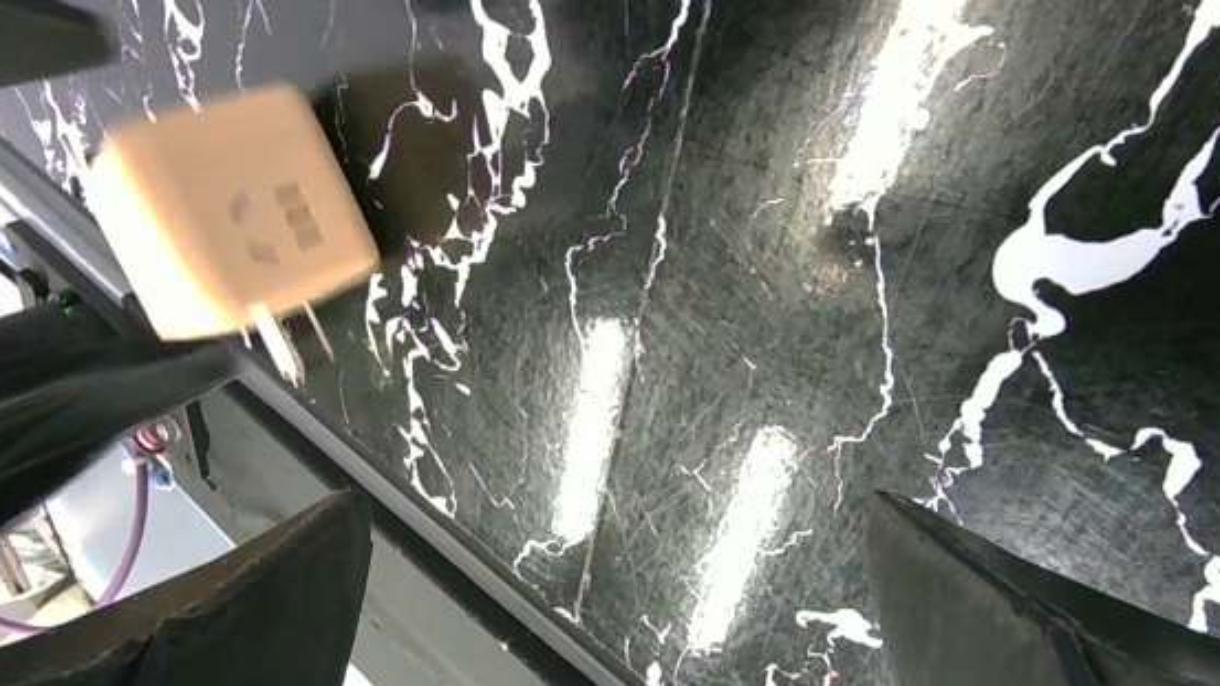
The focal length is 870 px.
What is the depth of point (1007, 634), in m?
0.093
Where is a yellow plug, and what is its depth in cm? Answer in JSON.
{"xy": [226, 210], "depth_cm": 23.1}
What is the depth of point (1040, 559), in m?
0.164
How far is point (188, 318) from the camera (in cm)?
24.1
